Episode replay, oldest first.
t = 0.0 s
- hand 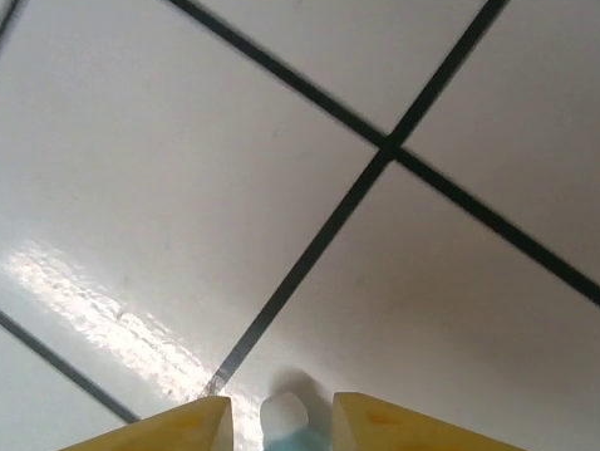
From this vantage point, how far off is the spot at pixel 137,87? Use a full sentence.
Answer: The camera is separated from the spot at pixel 137,87 by 12.3 centimeters.
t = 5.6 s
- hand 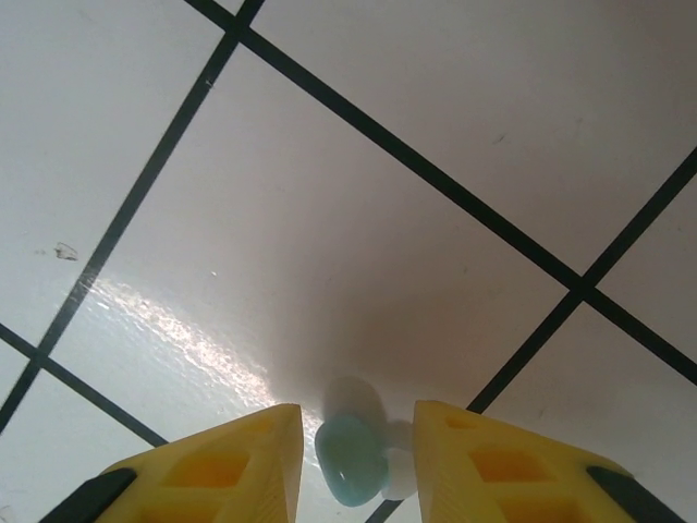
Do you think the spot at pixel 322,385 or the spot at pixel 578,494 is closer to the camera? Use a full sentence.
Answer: Comparing the spot at pixel 322,385 with the spot at pixel 578,494, the nearer to the camera is the spot at pixel 578,494.
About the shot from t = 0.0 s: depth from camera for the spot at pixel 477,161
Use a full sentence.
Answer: The spot at pixel 477,161 sits 11.6 centimeters from the camera.
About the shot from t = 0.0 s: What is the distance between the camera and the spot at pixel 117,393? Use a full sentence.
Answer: The distance between the lens and the spot at pixel 117,393 is 13.4 centimeters.
